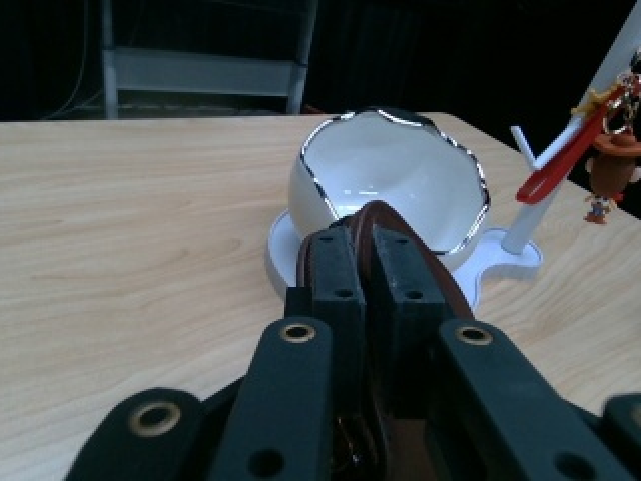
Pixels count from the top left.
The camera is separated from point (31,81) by 52 inches.
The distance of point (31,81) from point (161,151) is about 47 inches.
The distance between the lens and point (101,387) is 9 inches.
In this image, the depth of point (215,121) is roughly 21 inches.
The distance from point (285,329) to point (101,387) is 8 inches.
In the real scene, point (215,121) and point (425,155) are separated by 11 inches, point to point.
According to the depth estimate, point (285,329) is 3 inches from the camera.
